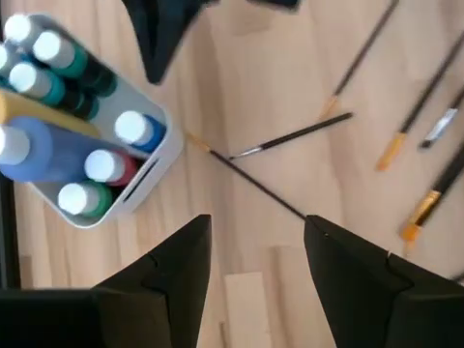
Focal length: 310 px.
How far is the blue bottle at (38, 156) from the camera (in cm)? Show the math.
True span ≈ 4.4 cm
Edge pixels: (31, 181), (49, 125)
Span in pixels = √((49 - 31)² + (181 - 125)²) = 59 px
Distance from the camera = focal length × true span / span in pixels = 310 × 4.4 / 59 = 23.1 cm
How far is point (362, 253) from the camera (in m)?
0.074
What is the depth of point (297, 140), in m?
0.342
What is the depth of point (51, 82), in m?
0.294
